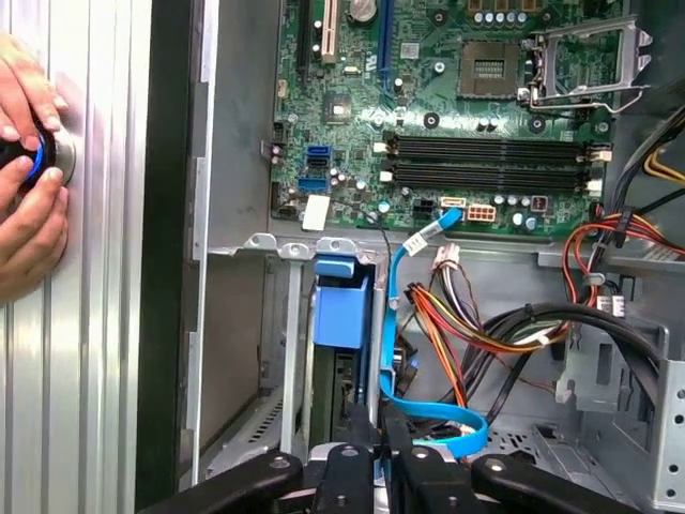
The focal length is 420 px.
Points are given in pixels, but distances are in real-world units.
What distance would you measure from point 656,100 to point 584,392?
196 millimetres

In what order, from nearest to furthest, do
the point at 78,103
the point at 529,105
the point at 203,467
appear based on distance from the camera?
the point at 203,467 < the point at 529,105 < the point at 78,103

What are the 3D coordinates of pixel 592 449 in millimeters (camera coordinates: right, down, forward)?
(175, 131, 293)

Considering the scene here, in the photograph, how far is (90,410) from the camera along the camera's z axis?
388 mm

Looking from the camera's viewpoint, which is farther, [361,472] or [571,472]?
[571,472]

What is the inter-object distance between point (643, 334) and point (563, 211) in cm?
10.3

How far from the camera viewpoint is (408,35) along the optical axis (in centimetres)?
31.3

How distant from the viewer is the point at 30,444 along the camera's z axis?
397 millimetres

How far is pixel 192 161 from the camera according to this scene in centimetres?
18.1

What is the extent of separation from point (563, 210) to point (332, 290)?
207 millimetres

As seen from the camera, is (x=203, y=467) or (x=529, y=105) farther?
(x=529, y=105)

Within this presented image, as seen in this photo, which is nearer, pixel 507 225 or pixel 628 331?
pixel 628 331

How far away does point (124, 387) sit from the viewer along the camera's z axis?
0.383 m

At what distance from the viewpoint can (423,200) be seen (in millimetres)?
306

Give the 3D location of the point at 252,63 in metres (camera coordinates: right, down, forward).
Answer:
(-0.061, -0.135, 0.285)

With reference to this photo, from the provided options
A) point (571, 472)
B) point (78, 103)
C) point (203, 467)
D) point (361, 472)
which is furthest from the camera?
point (78, 103)

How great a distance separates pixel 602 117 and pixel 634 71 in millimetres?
33

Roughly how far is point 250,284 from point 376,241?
0.102m

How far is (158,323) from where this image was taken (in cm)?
18.3

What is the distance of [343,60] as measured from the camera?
320 mm

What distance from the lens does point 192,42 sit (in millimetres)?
175

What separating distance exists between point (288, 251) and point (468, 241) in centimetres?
17.9

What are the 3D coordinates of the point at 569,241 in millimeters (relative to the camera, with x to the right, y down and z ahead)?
(156, -15, 288)
